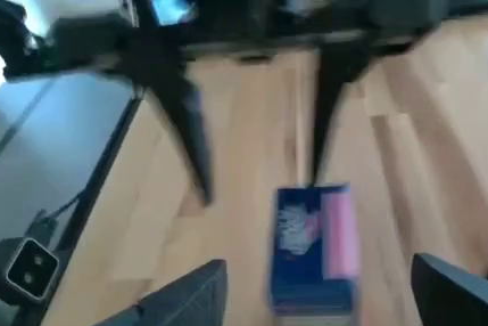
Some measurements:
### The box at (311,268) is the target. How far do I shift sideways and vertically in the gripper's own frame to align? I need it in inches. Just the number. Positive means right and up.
0.1, -1.4

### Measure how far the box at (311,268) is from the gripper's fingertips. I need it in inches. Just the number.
2.7

